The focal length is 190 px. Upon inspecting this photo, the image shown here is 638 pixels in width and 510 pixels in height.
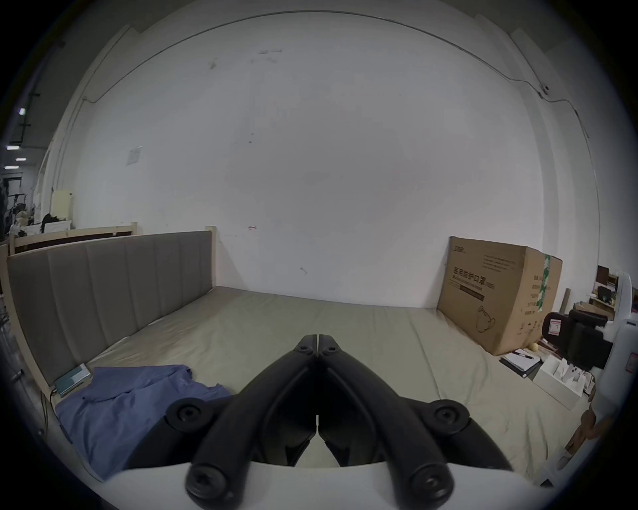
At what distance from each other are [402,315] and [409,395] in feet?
2.02

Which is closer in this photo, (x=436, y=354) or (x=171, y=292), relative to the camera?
(x=436, y=354)

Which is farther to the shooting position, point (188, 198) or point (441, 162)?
point (188, 198)

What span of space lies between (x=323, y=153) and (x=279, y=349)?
1.04 meters

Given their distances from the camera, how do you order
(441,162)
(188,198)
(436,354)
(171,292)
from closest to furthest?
(436,354)
(171,292)
(441,162)
(188,198)

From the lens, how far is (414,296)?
3.679 feet

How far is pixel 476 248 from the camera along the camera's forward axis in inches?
31.80

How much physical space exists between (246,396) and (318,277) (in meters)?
1.08

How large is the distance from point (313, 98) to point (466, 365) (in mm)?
1641

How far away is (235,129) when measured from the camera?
1.01 meters

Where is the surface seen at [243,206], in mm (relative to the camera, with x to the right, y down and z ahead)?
(-466, -304, 1083)

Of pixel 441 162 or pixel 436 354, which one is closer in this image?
pixel 436 354

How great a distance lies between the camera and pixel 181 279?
76.9cm

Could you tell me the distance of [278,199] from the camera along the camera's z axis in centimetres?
107.0

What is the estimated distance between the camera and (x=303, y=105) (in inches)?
38.11

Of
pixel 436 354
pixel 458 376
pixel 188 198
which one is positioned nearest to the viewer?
pixel 458 376

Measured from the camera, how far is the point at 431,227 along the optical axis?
1.06m

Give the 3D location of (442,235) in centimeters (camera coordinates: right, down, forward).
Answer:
(80.0, -13.4, 105.9)

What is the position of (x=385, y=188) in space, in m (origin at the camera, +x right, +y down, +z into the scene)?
(0.396, -0.402, 1.036)

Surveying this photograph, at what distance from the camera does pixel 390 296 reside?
1.13m

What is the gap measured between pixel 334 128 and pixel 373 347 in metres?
1.19

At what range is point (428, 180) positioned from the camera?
1011mm

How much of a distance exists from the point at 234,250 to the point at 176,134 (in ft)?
3.63
